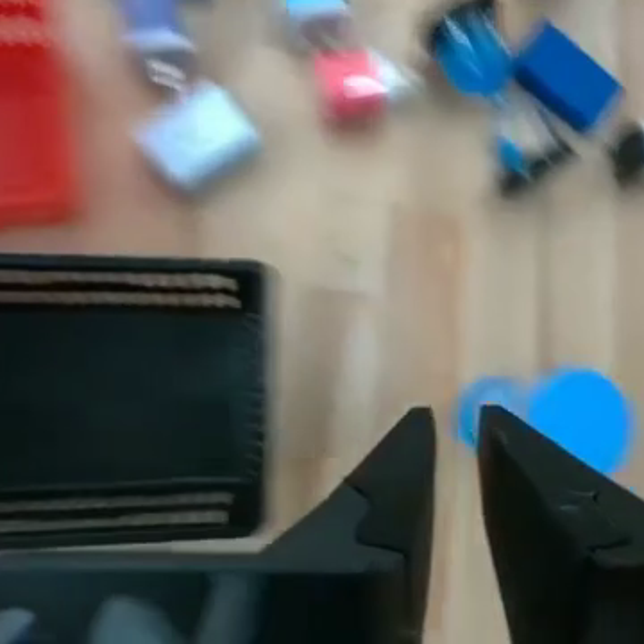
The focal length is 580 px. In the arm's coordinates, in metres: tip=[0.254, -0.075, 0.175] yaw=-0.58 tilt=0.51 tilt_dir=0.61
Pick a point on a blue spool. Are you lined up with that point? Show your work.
Blue spool: at (576, 403)
Where the gripper would land: (352, 411)
Offset right in the image ≈ 0.074 m
Offset up in the image ≈ 0.003 m
Image right, in the arm's axes = (cos(yaw), sin(yaw)) = (cos(-0.58), sin(-0.58)) = (0.836, -0.548)
Image up, in the arm's axes = (-sin(yaw), cos(yaw)) = (0.548, 0.836)
Move = offset right × image right + offset up × image up = 0.074 × (0.836, -0.548) + 0.003 × (0.548, 0.836) = (0.064, -0.038) m
Goal = tip + move = (0.254, -0.075) + (0.064, -0.038) = (0.318, -0.113) m
Length of the move = √(0.064² + (-0.038)²) = 0.074 m
Lined up (within 0.02 m)? 0.074 ≥ 0.02, so no
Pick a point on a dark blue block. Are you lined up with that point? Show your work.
Dark blue block: at (562, 74)
Where the gripper would land: (352, 411)
Offset right in the image ≈ 0.117 m
Offset up in the image ≈ 0.189 m
Image right, in the arm's axes = (cos(yaw), sin(yaw)) = (cos(-0.58), sin(-0.58)) = (0.836, -0.548)
Image up, in the arm's axes = (-sin(yaw), cos(yaw)) = (0.548, 0.836)
Move = offset right × image right + offset up × image up = 0.117 × (0.836, -0.548) + 0.189 × (0.548, 0.836) = (0.201, 0.094) m
Goal = tip + move = (0.254, -0.075) + (0.201, 0.094) = (0.455, 0.019) m
Length of the move = √(0.201² + 0.094²) = 0.222 m
Lined up (within 0.02 m)? 0.222 ≥ 0.02, so no
